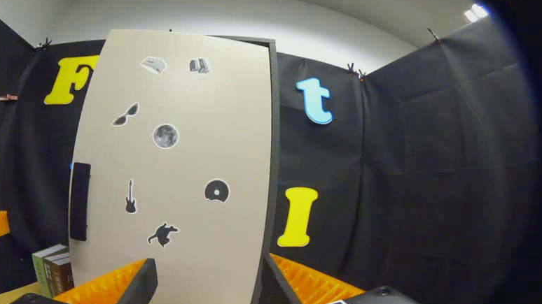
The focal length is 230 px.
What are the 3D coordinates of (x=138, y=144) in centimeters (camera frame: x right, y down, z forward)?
(-21.0, -1.5, 31.3)

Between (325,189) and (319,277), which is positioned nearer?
(319,277)

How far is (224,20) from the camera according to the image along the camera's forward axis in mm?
1045

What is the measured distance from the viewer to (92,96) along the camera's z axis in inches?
11.39

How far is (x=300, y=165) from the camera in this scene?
0.899 m

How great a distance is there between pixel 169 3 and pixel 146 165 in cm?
132.4

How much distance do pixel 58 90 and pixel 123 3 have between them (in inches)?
33.16

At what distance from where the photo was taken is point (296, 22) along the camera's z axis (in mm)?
1174

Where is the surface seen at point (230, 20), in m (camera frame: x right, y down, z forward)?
(-0.168, -0.842, 1.054)

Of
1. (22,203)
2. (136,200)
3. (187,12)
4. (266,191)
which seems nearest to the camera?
(136,200)

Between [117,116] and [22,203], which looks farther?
[22,203]

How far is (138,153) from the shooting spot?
311 millimetres

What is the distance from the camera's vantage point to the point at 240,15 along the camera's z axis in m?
1.089

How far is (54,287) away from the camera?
0.271 m

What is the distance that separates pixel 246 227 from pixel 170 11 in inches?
53.03

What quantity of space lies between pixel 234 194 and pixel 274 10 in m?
1.362

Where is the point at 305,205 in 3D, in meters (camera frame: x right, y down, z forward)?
(0.146, 0.237, 0.867)

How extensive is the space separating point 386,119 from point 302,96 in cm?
41.7

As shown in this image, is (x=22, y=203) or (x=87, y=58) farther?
(x=87, y=58)

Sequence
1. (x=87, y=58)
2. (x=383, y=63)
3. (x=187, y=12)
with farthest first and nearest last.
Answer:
(x=383, y=63)
(x=187, y=12)
(x=87, y=58)

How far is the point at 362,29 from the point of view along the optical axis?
1356 millimetres

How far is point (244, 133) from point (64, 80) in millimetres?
913

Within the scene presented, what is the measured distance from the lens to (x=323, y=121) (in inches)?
38.24
